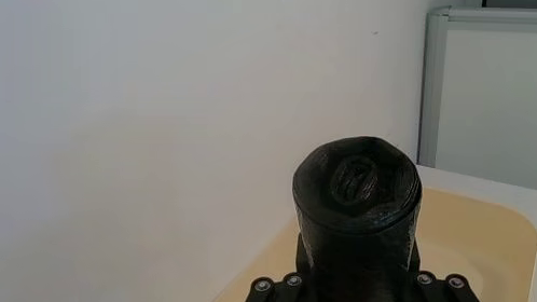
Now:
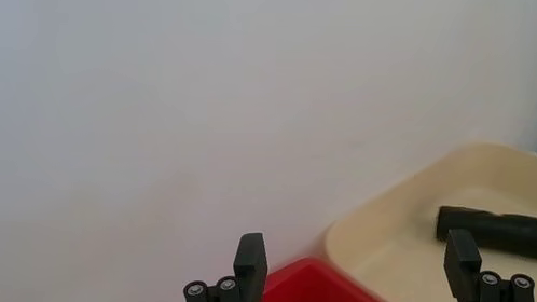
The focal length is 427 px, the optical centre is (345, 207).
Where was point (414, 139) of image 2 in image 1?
[260, 208]
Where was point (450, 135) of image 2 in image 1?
hidden
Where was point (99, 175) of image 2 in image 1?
out of view
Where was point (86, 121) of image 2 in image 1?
out of view
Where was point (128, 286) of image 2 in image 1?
out of view
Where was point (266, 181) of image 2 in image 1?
out of view
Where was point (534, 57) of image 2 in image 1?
[384, 72]
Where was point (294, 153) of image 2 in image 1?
[72, 301]
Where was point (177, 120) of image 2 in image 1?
out of view
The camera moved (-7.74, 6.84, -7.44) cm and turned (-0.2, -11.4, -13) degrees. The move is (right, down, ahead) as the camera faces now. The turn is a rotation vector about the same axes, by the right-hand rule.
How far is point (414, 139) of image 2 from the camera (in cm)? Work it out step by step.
In image 1: (260, 208)
Lens distortion: small
Corrected for the turn = (260, 208) rotated by (0.2, 11.4, 13) degrees = (347, 197)
Parallax in x = 347 − 414 = -67 px
Pixels from centre = 347 − 345 = 2 px
Depth = (focal length × move right − pixels from centre × move ahead) / parallax = (427 × (-7.74) − 2 × (-7.44)) / (-67) = (-3304.98 − (-14.88)) / (-67) = -3290.1 / (-67) = 49.1 cm
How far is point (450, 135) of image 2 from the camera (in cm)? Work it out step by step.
In image 1: hidden, so can't triangulate
Depth by eye ≈ 55.4 cm
